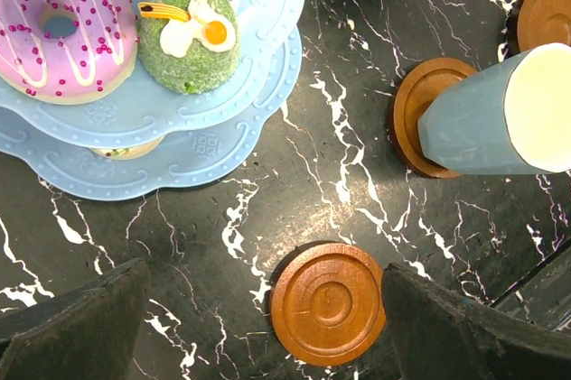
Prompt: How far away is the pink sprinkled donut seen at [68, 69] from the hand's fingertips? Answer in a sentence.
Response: The fingertips are 120 millimetres from the pink sprinkled donut seen at [68, 69].

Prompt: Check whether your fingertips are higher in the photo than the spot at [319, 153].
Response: No.

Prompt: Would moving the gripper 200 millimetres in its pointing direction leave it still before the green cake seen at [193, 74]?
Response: No.

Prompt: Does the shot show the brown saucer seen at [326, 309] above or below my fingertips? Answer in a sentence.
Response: In the shot, the brown saucer seen at [326, 309] is below the fingertips.

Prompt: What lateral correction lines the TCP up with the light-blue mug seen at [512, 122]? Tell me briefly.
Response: About 156 millimetres to the right.

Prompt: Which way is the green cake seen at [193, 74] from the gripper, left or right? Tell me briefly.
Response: Left for the green cake seen at [193, 74].

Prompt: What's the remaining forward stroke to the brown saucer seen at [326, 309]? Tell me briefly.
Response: 79 millimetres ahead.

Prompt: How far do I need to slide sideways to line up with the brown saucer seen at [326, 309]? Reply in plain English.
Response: 52 millimetres to the right to line up with the brown saucer seen at [326, 309].

